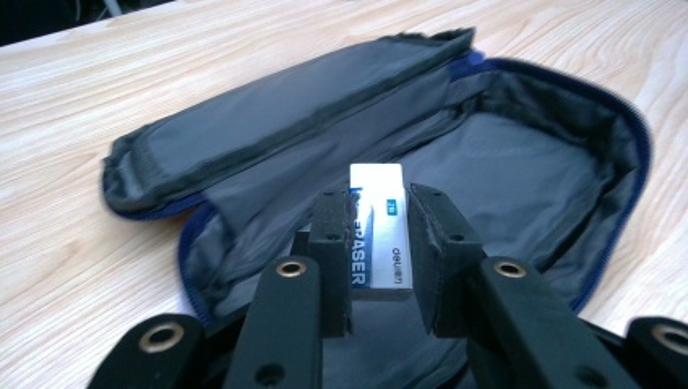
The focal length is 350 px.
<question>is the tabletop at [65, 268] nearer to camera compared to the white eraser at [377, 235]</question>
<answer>no</answer>
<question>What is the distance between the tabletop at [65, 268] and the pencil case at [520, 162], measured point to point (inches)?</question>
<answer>It comes to 9.4 in.</answer>
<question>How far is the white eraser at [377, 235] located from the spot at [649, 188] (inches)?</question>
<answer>Just about 7.6 in.</answer>
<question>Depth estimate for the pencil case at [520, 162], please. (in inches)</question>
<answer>It's roughly 7.7 in from the lens.</answer>
